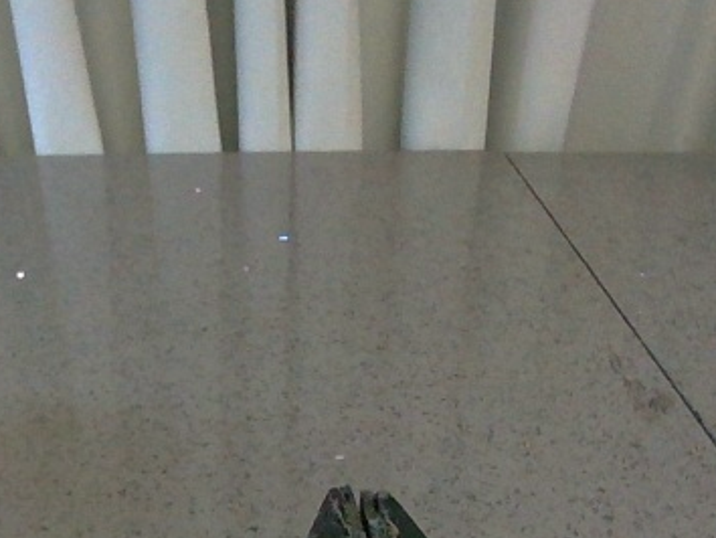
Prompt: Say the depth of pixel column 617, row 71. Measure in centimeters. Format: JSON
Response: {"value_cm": 74.0}

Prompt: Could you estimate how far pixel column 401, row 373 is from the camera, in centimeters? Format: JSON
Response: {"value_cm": 40.9}

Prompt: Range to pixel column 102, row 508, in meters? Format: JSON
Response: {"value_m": 0.307}

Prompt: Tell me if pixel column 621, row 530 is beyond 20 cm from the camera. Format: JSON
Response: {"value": true}

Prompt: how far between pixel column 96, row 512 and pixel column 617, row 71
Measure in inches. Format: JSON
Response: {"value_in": 23.9}

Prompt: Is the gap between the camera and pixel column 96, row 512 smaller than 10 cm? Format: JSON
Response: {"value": false}

